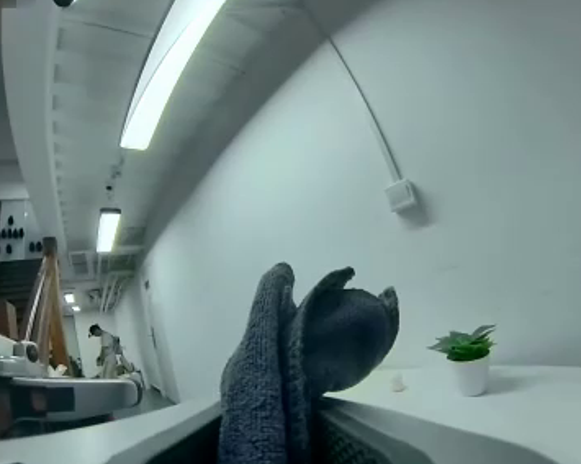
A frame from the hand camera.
[request] Please tell me the depth of the spot at 166,250 as seen from the camera.
[reply] ~2.419 m
[request] Find the distance between the spot at 161,167 and the camera.
[reply] ~2.164 m
[request] How far back from the lens is the spot at 445,165?
[reply] ~0.699 m
[request] How far into the scene is the spot at 59,417, counting from the camera?
[reply] ~0.102 m
[request] From the camera's point of view, is the spot at 280,283 more than 0.3 m away? Reply YES or NO.
[reply] NO
